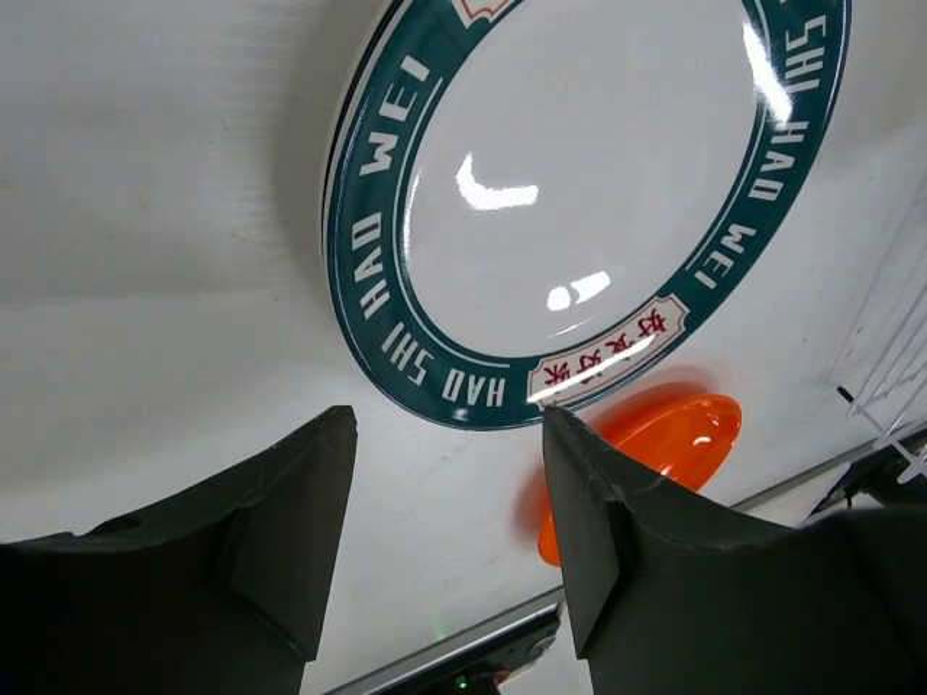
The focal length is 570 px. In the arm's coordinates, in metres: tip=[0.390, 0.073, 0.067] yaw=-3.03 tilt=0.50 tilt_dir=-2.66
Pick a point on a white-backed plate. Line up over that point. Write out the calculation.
White-backed plate: pixel (561, 177)
Going straight down, the gripper lands at: (399, 347)
Offset right in the picture ≈ 0.063 m
Offset up in the picture ≈ 0.035 m
Picture right, in the arm's axes = (cos(yaw), sin(yaw)) = (cos(-3.03), sin(-3.03)) = (-0.994, -0.111)
Picture up, in the arm's axes = (-sin(yaw), cos(yaw)) = (0.111, -0.994)
Move = offset right · picture right + offset up · picture up = 0.063 · (-0.994, -0.111) + 0.035 · (0.111, -0.994) = (-0.059, -0.042) m
Target = tip + move = (0.390, 0.073) + (-0.059, -0.042) = (0.331, 0.031) m
Length of the move = √((-0.059)² + (-0.042)²) = 0.072 m
Lined up before moving (within 0.02 m)? 0.072 ≥ 0.02, so no
